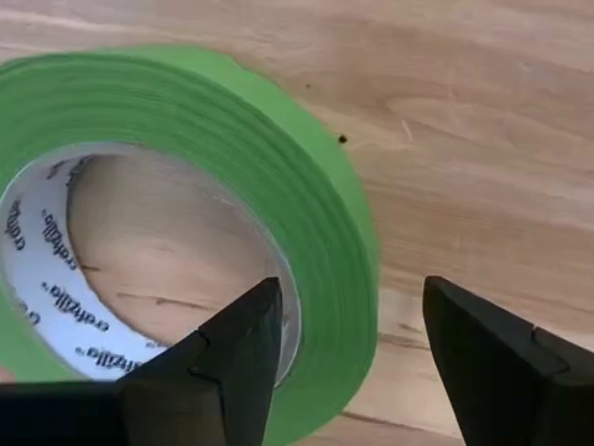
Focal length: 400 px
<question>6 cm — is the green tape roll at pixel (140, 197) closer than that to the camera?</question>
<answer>no</answer>
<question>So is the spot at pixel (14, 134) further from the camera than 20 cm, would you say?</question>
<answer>no</answer>
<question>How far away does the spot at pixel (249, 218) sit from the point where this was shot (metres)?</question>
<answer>0.096 m</answer>
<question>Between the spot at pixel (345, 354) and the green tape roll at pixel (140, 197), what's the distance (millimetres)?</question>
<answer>80 mm</answer>
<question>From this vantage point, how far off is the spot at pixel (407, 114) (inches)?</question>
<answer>4.0 in</answer>
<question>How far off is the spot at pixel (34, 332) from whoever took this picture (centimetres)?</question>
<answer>11.9 cm</answer>
